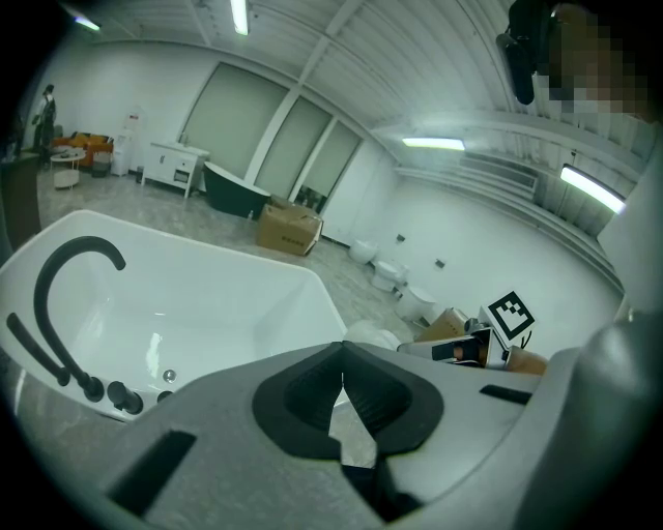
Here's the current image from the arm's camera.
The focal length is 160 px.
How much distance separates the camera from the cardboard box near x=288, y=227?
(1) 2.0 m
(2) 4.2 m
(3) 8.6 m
1

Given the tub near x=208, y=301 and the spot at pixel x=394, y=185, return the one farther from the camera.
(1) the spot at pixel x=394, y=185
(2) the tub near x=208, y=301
1

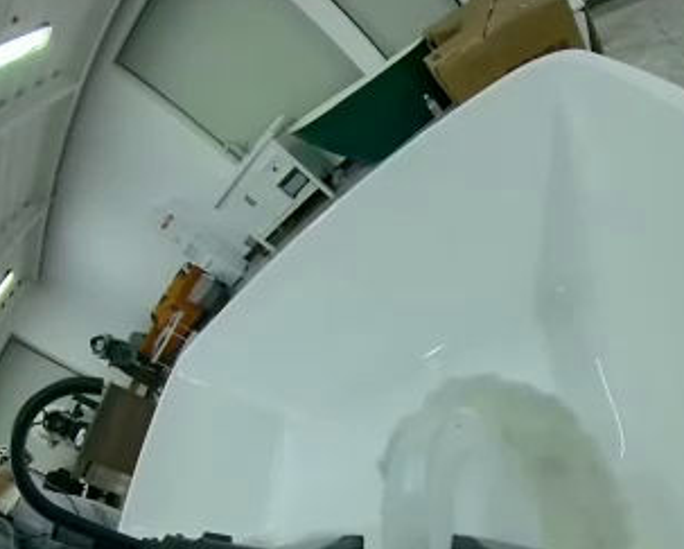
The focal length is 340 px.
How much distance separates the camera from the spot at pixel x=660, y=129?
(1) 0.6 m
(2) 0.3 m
2

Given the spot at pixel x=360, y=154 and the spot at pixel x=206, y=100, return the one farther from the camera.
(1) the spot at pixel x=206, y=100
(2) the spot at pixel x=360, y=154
1

